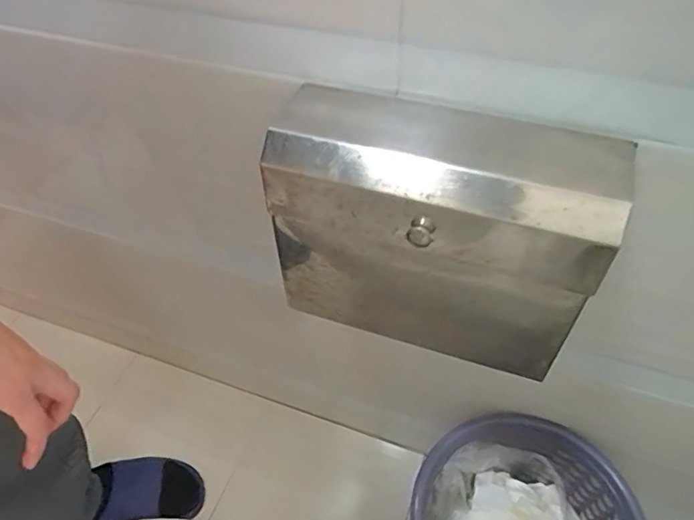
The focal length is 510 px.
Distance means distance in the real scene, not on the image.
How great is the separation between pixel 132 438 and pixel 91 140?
54.5 centimetres

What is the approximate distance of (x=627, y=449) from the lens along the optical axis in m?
0.614

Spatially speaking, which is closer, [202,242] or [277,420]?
[202,242]

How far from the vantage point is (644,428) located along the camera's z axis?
0.577 m

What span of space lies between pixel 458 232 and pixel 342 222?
0.086 meters

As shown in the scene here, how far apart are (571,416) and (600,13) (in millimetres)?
487

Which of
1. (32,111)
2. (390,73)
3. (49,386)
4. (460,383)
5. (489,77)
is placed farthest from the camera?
(460,383)

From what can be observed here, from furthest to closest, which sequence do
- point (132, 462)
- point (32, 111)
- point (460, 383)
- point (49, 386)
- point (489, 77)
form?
point (132, 462) → point (460, 383) → point (32, 111) → point (49, 386) → point (489, 77)

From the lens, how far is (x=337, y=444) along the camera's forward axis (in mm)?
897

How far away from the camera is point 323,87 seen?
1.284 ft

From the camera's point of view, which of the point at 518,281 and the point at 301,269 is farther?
the point at 301,269

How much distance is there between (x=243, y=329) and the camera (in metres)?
0.762

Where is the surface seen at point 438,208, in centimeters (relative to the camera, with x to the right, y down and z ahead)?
(6.1, -3.4, 34.0)

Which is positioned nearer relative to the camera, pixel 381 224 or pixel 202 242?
pixel 381 224

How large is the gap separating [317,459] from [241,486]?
135 mm

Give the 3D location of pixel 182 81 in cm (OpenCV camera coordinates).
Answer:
(-14.6, -15.8, 45.4)

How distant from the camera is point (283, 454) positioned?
89.9cm

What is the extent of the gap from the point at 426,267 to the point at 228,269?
1.193 ft

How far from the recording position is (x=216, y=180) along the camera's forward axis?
21.07 inches

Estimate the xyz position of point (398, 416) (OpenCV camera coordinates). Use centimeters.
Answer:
(7.8, 23.5, 77.4)

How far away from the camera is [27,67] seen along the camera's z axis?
0.515 m

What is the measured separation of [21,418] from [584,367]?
0.528 metres

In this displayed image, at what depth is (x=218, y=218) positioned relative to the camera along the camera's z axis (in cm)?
59.0
